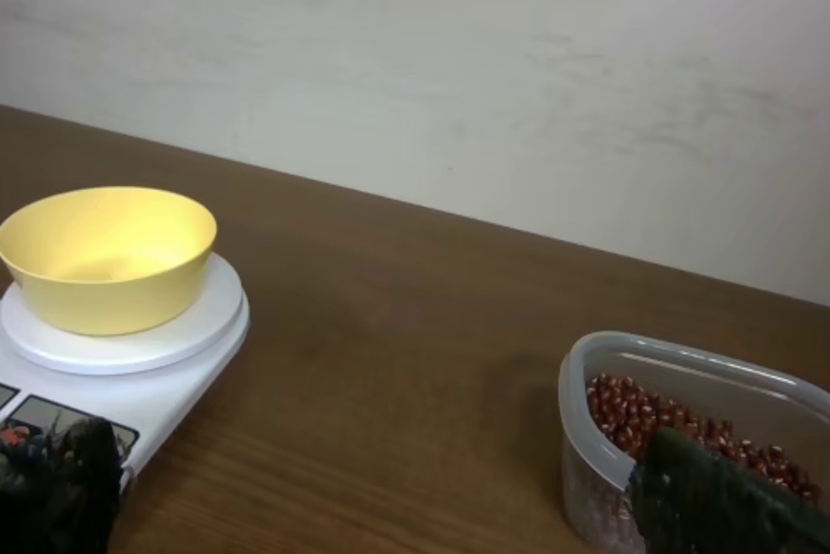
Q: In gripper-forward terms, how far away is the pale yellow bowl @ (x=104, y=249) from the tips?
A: 263 millimeters
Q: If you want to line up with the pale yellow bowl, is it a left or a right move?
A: Left
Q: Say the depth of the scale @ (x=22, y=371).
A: 297 millimeters
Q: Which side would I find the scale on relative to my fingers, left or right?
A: Left
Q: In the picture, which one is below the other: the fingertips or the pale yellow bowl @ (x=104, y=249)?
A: The fingertips
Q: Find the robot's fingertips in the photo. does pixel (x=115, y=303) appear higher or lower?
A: Higher
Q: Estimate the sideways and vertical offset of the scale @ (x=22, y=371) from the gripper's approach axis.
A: 200 millimeters to the left and 113 millimeters down
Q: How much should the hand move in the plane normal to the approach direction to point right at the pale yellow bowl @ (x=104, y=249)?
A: 192 millimeters to the left and 81 millimeters down
